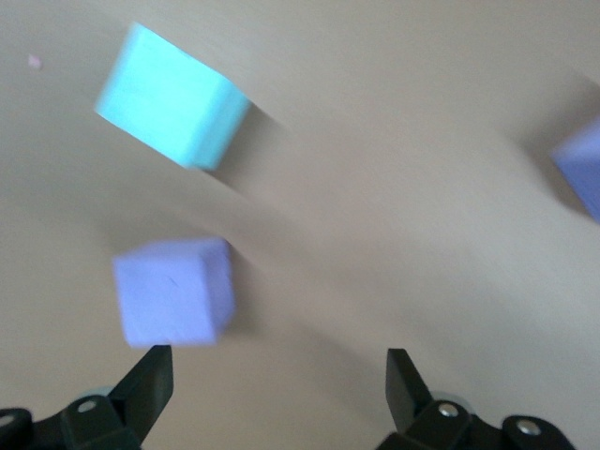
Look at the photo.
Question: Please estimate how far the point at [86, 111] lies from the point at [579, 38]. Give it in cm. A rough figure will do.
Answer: 35

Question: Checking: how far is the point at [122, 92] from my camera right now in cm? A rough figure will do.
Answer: 21

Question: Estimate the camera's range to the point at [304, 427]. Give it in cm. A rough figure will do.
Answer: 30

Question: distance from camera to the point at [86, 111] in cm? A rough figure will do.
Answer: 27

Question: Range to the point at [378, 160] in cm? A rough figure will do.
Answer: 27

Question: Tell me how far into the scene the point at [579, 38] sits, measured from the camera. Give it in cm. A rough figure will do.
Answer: 24

